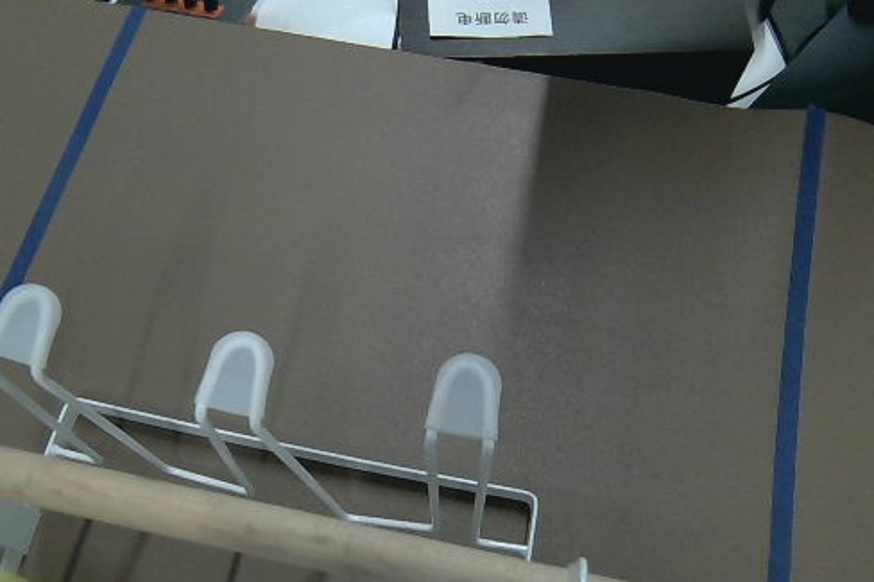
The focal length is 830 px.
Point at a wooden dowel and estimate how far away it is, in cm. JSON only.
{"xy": [462, 573], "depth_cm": 20.2}
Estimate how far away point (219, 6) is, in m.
0.600
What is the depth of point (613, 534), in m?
0.383
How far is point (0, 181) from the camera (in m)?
0.457
